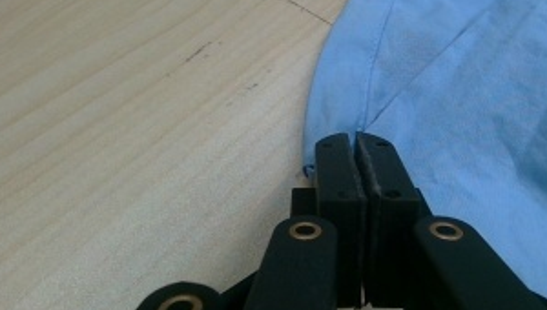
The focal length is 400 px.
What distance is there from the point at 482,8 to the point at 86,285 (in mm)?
168

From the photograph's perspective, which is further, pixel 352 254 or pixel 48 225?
pixel 48 225

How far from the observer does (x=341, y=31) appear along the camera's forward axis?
5.67 inches

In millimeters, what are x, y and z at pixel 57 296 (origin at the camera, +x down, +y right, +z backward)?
(35, -53, -106)

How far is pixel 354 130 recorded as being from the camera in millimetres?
111

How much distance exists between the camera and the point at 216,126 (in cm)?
13.0

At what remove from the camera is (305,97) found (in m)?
0.13

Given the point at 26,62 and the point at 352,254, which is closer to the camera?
the point at 352,254

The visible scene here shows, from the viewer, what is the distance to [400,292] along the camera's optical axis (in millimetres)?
78

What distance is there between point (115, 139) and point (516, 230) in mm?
117

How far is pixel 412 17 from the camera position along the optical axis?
149 mm

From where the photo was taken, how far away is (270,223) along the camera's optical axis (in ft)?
0.37

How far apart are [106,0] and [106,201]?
0.293 feet

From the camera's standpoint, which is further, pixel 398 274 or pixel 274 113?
pixel 274 113

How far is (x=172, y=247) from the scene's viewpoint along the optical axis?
11.1 centimetres

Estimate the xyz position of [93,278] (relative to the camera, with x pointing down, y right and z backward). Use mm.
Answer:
(32, -46, -108)

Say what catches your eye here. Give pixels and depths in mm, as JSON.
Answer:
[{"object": "shirt", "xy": [520, 104], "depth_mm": 111}]
